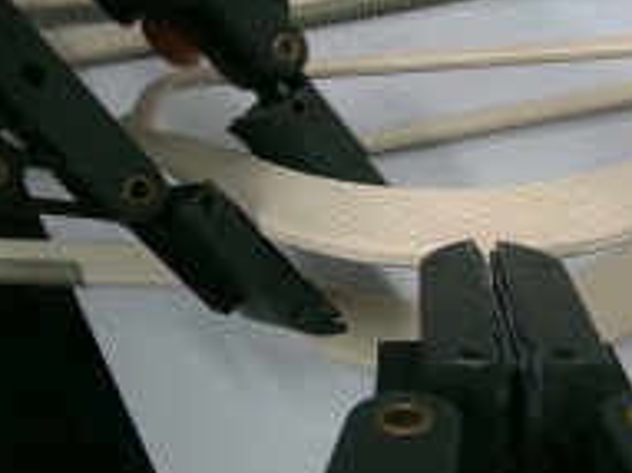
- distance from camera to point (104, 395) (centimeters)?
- Depth: 18.9 cm.
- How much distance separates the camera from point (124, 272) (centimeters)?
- 18.2 cm from the camera.
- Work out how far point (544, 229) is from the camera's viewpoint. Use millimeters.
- Maybe 104 mm.
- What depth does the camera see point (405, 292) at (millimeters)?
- The camera is 165 mm from point (405, 292).
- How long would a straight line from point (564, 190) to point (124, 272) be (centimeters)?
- Somewhere around 11.4 cm.
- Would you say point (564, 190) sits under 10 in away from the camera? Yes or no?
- Yes.
